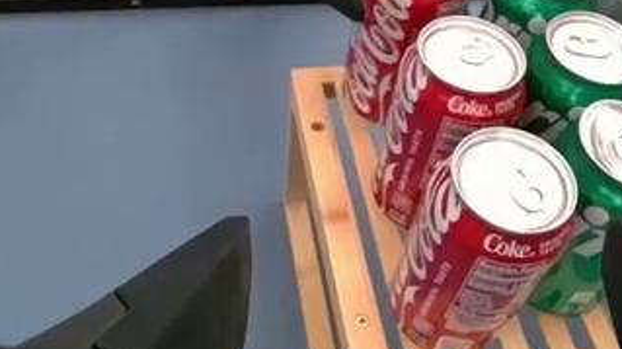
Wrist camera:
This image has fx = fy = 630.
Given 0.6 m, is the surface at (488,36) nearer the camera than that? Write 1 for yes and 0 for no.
1
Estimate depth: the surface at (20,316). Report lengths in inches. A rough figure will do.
20 in
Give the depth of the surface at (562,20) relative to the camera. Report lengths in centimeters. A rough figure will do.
32 cm
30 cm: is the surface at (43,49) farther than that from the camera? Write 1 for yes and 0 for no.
1
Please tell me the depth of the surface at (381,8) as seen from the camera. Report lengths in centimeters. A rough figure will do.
36 cm
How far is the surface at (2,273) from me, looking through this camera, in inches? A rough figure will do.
21 in
